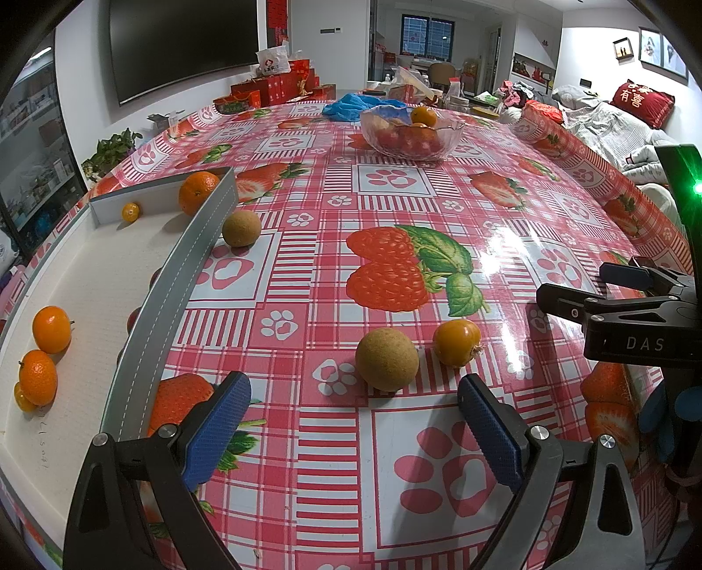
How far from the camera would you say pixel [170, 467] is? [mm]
49mm.
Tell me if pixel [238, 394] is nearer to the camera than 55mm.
Nope
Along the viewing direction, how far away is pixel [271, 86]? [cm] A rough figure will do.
Approximately 159cm.
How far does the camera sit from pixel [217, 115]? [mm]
Depth: 483mm.
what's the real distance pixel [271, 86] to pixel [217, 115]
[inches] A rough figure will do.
Approximately 67in.
